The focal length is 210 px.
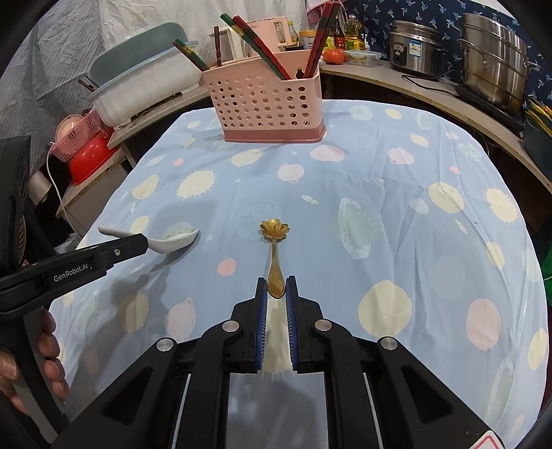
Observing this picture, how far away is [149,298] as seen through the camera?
186 mm

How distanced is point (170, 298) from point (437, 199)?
0.311 meters

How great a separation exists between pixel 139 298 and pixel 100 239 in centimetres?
16.6

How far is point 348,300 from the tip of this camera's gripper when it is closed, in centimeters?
6.7

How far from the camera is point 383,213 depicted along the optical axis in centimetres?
20.3

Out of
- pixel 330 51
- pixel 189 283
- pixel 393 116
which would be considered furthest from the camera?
pixel 330 51

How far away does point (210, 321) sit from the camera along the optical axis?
166mm

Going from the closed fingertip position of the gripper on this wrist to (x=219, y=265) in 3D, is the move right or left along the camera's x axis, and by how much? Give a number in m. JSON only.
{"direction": "left", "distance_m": 0.058}

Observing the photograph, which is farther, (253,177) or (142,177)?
(142,177)

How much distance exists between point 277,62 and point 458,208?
0.948 feet

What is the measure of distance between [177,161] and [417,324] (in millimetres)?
419

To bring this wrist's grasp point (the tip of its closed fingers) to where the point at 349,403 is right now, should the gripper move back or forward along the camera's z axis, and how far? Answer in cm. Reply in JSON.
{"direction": "back", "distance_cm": 8.9}

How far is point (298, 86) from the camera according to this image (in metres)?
0.249

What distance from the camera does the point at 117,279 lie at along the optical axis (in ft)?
0.671

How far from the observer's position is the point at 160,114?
1.569ft

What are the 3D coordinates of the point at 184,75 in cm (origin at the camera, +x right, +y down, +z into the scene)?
(-31.0, -52.0, 51.6)

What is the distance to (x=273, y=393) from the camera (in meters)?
0.123

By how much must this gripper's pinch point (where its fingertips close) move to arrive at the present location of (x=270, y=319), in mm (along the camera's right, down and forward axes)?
(-7, 33, 31)

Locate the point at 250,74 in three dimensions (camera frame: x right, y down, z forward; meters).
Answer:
(-0.039, -0.229, 0.248)

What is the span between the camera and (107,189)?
551 mm

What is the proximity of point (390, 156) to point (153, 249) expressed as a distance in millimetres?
319

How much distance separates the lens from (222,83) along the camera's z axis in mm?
274

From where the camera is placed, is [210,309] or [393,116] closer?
[210,309]

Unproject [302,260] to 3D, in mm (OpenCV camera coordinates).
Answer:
(22, 25, 190)

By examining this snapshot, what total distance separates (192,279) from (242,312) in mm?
126

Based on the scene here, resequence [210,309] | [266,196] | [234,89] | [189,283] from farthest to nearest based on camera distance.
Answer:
1. [234,89]
2. [266,196]
3. [189,283]
4. [210,309]

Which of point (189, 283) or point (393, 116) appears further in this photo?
point (393, 116)
